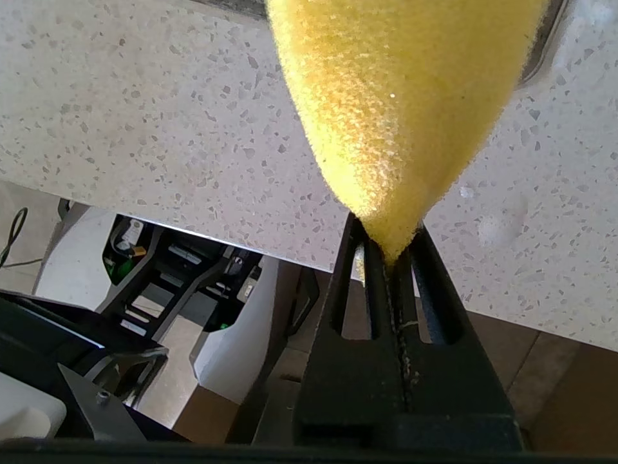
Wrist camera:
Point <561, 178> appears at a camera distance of 16.9 centimeters.
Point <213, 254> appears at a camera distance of 96.0 centimeters.
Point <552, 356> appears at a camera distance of 106.5 centimeters.
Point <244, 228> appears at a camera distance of 20.4 centimeters.
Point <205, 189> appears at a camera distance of 20.1 centimeters.
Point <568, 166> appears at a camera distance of 16.7 centimeters.
